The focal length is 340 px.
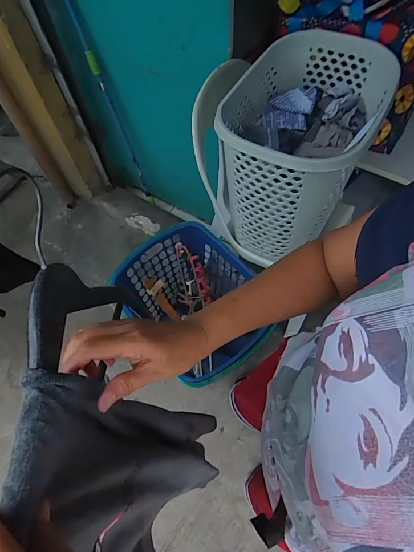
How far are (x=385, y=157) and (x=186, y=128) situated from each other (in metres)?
0.708

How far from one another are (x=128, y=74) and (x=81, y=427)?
1.053 metres

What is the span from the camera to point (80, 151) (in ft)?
4.333

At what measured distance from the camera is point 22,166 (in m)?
1.664

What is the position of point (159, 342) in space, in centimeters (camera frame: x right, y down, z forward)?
(-4.2, 5.9, 30.1)

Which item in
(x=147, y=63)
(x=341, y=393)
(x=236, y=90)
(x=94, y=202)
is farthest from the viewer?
(x=94, y=202)

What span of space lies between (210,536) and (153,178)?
130.0 cm

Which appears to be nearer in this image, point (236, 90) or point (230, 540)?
point (236, 90)

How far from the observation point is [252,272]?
1.040 m

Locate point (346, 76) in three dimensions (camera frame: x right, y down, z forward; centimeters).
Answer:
(35.9, -51.4, 87.7)

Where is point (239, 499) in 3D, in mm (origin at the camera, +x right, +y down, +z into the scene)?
(102, 707, 1079)

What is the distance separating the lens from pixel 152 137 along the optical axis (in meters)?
1.294

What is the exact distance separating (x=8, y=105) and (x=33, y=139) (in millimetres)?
149

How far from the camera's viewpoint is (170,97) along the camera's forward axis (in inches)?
46.26

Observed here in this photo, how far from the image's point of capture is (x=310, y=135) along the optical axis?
0.895 m

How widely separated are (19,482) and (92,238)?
146.2 centimetres

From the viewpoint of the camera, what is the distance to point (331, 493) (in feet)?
0.857

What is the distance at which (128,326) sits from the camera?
0.303 m

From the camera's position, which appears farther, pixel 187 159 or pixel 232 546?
pixel 187 159

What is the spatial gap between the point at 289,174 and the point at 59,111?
2.975ft

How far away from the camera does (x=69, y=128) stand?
1227 mm

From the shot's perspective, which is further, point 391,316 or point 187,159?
point 187,159

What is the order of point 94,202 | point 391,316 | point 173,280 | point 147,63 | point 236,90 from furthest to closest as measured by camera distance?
point 94,202
point 173,280
point 147,63
point 236,90
point 391,316
